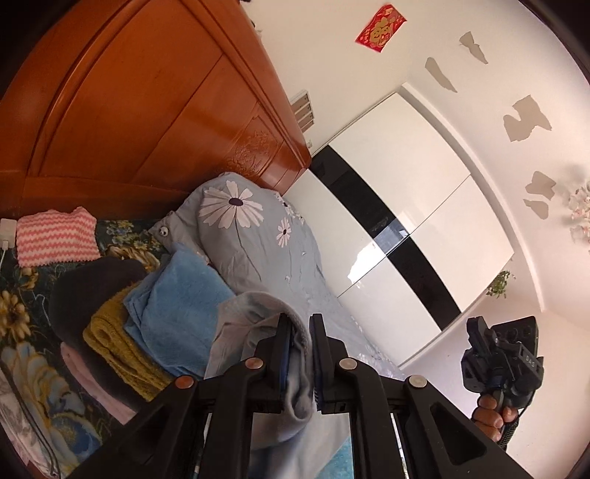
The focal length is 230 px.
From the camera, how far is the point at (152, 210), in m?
0.593 m
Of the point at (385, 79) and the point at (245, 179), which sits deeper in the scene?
the point at (385, 79)
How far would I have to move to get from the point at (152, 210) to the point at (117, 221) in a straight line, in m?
0.135 m
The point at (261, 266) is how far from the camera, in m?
0.704 m
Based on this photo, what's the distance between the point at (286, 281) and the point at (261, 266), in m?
0.406 m
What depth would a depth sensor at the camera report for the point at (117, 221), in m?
0.478 m
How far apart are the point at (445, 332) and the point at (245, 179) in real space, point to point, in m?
3.933 m
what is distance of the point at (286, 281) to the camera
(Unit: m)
1.096 m
